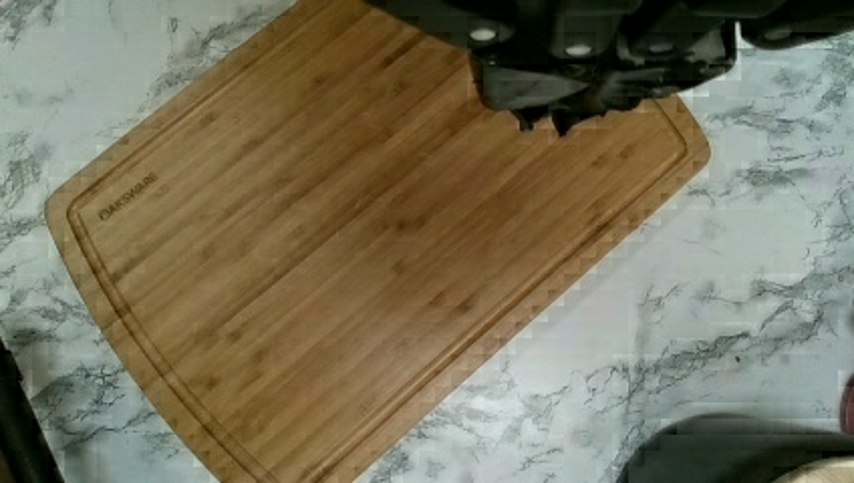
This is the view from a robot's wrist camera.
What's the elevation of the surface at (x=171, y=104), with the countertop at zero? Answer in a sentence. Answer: It's 0 in up.
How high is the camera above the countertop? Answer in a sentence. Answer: It's 17 in up.
